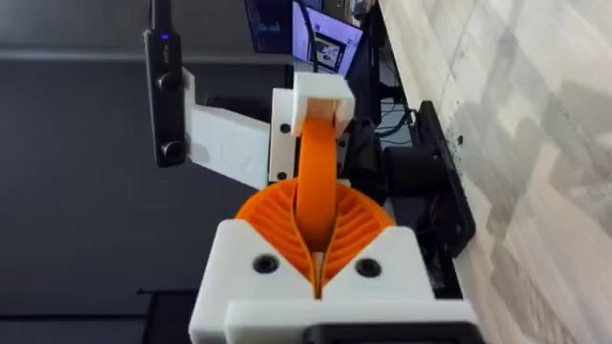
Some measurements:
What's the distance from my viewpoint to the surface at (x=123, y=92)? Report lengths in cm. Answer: Approximately 399.8 cm.
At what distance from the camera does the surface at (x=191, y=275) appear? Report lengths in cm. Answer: Somewhere near 278.0 cm.
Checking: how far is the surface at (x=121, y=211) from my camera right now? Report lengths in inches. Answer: Approximately 121.2 in.
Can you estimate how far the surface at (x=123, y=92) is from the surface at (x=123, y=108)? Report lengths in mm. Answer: Around 268 mm.
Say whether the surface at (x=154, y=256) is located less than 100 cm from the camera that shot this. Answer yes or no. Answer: No.
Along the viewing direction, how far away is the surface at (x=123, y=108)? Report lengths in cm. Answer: It's 385.2 cm away.
